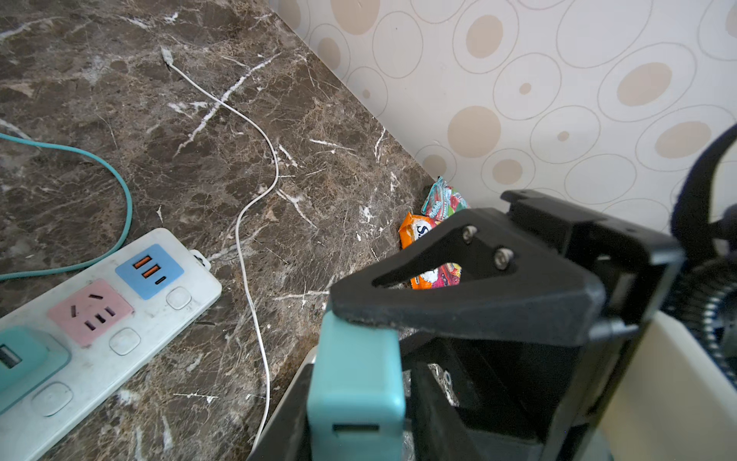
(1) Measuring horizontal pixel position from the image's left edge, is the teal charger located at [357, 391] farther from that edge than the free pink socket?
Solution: yes
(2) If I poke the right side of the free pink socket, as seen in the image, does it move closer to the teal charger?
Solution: no
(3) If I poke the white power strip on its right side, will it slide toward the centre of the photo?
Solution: no
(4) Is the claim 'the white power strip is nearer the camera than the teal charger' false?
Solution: yes
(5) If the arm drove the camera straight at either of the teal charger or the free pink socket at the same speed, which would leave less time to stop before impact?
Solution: the teal charger
